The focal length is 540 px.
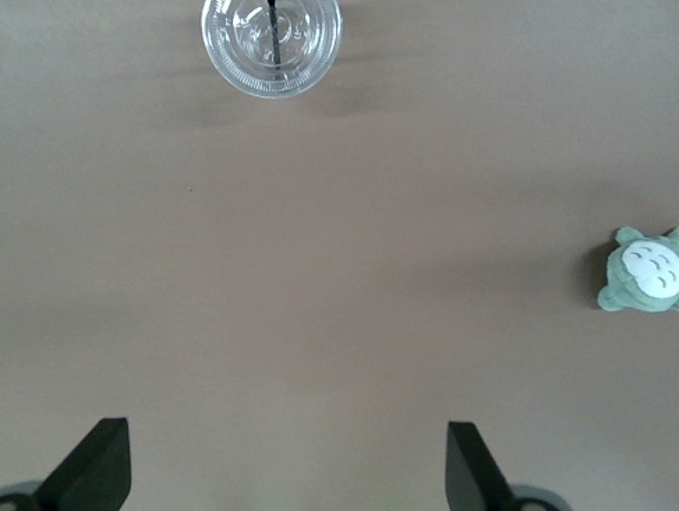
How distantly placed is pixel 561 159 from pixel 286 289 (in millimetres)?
323

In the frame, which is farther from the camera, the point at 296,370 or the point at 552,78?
the point at 296,370

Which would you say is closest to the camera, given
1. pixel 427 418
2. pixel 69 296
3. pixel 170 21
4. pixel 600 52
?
pixel 170 21

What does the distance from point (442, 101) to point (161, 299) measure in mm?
365

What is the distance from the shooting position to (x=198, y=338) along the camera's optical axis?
60.6cm

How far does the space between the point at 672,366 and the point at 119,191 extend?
665mm

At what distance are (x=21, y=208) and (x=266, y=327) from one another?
286 millimetres

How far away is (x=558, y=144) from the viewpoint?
1.839 ft

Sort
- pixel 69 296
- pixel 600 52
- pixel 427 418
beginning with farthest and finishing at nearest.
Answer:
pixel 427 418
pixel 69 296
pixel 600 52

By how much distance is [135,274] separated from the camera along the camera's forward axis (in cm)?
57.8

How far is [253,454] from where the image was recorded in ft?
2.160

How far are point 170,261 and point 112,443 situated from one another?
458mm

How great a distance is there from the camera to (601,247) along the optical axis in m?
0.600

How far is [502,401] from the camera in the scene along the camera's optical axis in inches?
25.79

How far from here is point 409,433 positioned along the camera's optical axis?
26.04 inches

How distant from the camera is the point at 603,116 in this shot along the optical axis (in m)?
0.553

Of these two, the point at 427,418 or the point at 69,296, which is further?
the point at 427,418

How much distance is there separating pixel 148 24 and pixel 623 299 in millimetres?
560

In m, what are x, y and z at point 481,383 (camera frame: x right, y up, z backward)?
(0.168, -0.151, -0.645)

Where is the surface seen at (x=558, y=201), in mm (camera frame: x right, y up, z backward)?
(235, 58, -580)

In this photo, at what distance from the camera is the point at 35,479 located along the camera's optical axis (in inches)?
25.68

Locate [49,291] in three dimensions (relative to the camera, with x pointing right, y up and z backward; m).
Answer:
(-0.315, -0.039, -0.578)
